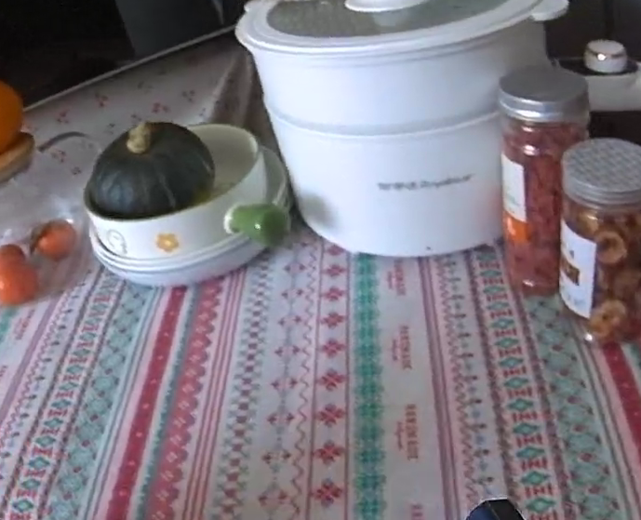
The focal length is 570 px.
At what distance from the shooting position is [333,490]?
373mm

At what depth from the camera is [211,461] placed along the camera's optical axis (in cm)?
40.3

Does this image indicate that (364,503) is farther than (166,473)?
No

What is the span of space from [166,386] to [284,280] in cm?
13.0

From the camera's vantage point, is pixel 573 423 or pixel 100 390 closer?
pixel 573 423

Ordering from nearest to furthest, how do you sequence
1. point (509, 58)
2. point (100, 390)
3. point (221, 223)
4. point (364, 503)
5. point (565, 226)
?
1. point (364, 503)
2. point (565, 226)
3. point (509, 58)
4. point (100, 390)
5. point (221, 223)

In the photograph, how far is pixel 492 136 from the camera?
1.487ft

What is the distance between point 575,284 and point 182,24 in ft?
1.598

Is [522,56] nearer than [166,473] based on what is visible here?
No

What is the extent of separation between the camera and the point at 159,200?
518 millimetres

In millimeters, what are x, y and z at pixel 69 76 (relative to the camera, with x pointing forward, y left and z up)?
(653, 251, 191)

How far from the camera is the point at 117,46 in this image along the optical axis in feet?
2.185

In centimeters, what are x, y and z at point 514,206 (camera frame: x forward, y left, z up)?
(44.3, -12.9, 3.6)

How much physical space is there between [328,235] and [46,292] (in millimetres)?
257

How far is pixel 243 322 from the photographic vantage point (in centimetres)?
50.5

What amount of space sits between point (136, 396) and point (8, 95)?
0.926ft

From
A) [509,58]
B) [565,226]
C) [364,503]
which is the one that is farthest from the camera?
[509,58]

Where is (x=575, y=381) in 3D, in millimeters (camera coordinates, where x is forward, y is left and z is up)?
(404, -160, -72)

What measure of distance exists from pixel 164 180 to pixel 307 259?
0.129 meters

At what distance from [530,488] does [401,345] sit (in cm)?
14.1

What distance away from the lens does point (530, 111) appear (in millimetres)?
397

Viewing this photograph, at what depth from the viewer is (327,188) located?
50.6 cm

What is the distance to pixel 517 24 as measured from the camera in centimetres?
41.5
